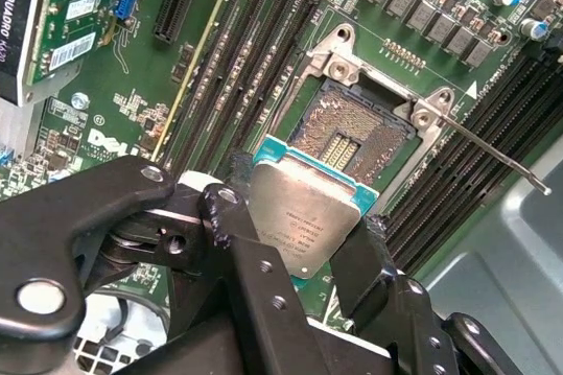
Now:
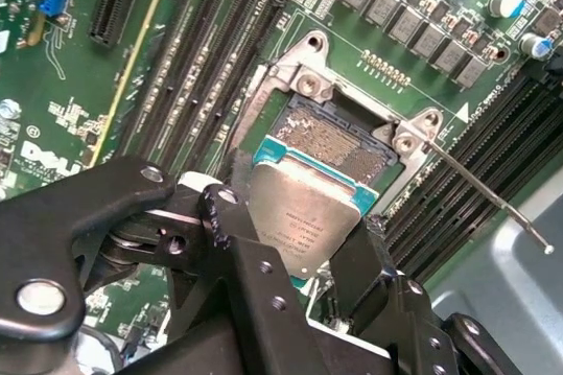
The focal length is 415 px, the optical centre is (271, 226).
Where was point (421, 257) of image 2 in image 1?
[438, 222]
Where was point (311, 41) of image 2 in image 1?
[340, 32]
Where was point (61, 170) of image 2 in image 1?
[121, 153]
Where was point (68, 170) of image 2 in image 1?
[128, 153]
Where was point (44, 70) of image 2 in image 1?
[110, 66]
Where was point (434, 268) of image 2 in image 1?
[449, 233]
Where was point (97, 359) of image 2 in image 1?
[143, 331]
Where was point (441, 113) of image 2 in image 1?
[453, 91]
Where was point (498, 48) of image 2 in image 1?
[501, 32]
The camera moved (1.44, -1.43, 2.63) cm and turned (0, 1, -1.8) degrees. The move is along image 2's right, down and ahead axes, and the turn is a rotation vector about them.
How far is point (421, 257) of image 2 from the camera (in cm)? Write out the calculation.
Match in image 1: (438, 222)
Lens distortion: small
Without the rotation = (438, 222) rotated by (0, -1, 1.8) degrees = (430, 227)
Shift in y = 227 - 257 = -30 px
Pixels from centre = 227 - 226 = 1 px
Depth = (focal length × move down - pixels from centre × move ahead) / shift = (415 × (-1.43) - 1 × 2.63) / (-30) = (-593.45 - 2.63) / (-30) = -596.08 / (-30) = 19.9 cm
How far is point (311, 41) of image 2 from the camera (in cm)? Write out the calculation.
Match in image 1: (340, 32)
Lens distortion: small
Without the rotation = (340, 32) rotated by (0, -1, 1.8) degrees = (339, 35)
Shift in x = 339 - 311 = 28 px
Pixels from centre = 339 - 271 = 68 px
Depth = (focal length × move right - pixels from centre × move ahead) / shift = (415 × 1.44 - 68 × 2.63) / 28 = (597.6 - 178.84) / 28 = 418.76 / 28 = 15.0 cm
